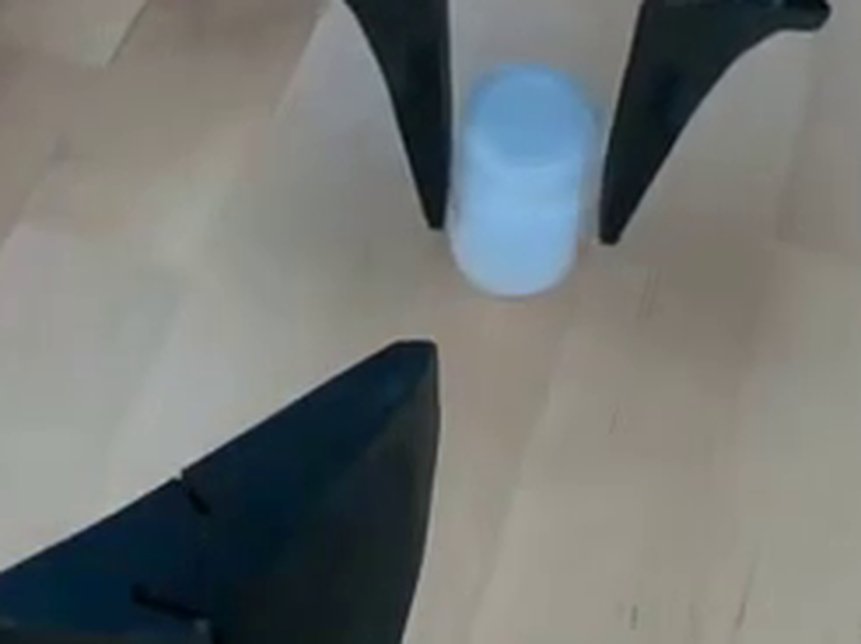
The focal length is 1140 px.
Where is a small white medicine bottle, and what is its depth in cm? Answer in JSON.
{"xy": [519, 187], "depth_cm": 24.8}
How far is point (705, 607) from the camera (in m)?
0.261
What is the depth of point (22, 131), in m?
0.296
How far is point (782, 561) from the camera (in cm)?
26.8
